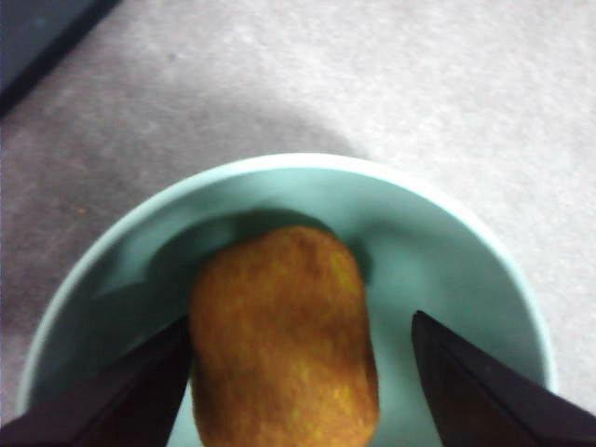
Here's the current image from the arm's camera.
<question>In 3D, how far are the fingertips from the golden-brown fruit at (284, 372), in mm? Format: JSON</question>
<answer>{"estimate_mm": 25}</answer>
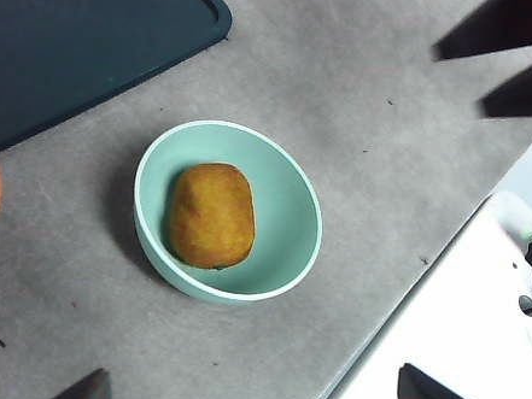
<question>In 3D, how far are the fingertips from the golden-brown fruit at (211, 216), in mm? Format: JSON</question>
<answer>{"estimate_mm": 223}</answer>
